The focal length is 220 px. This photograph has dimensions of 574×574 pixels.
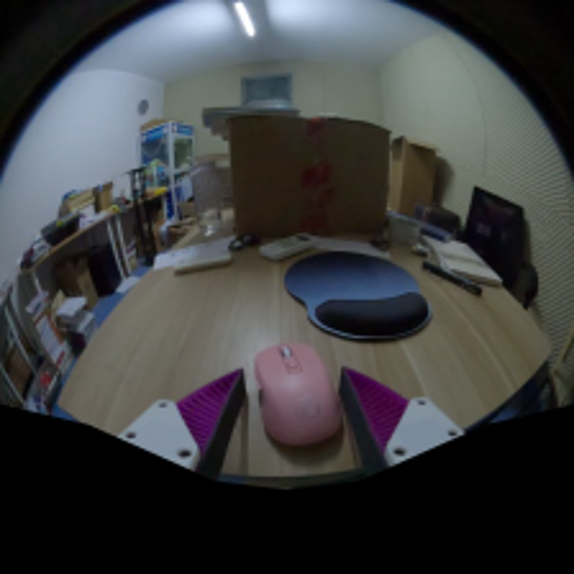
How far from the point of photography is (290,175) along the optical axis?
48.0 centimetres

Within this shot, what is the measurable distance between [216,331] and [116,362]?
142 mm

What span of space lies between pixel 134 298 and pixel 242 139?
40.0 centimetres

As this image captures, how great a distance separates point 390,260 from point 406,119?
3133mm

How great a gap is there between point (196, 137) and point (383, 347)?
4.13 metres

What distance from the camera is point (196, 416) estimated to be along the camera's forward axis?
0.09 meters

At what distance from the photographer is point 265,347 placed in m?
0.24

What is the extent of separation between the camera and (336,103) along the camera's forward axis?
2.79 meters

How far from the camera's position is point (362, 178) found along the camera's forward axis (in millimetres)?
504

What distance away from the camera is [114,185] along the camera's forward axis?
2.02m

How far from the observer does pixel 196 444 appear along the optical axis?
70 mm

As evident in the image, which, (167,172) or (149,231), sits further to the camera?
(167,172)

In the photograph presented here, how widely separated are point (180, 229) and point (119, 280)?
3.301 ft

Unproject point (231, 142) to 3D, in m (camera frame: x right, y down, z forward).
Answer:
(-0.125, -0.325, 0.419)

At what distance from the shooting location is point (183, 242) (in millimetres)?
575

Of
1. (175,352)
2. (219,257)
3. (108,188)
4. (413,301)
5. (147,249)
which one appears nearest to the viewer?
(175,352)

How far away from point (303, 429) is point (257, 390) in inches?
2.79

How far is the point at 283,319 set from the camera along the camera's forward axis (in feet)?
0.92

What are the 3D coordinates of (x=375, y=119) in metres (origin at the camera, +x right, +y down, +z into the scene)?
(1.554, -2.955, 2.879)

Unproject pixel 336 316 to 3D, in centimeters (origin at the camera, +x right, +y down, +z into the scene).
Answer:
(5.9, 3.6, 26.2)

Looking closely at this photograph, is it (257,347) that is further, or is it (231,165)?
(231,165)

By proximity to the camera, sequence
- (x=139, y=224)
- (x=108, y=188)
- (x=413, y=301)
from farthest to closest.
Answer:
(x=139, y=224) → (x=108, y=188) → (x=413, y=301)
